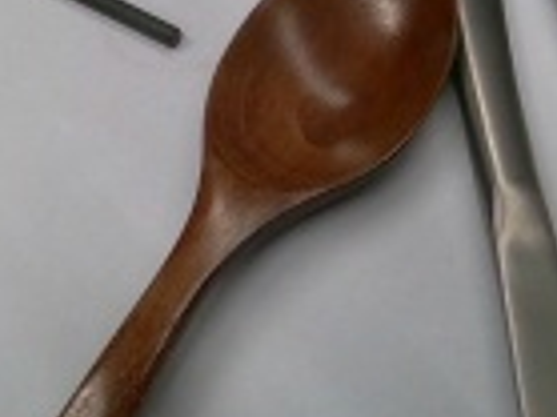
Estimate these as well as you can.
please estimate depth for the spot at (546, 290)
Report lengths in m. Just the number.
0.143

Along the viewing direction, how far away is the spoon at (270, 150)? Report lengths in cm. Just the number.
15.3

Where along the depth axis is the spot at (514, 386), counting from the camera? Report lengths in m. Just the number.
0.138

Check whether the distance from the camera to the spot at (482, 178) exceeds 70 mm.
yep

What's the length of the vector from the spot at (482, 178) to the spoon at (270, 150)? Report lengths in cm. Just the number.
3.8

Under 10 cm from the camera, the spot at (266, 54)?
nope

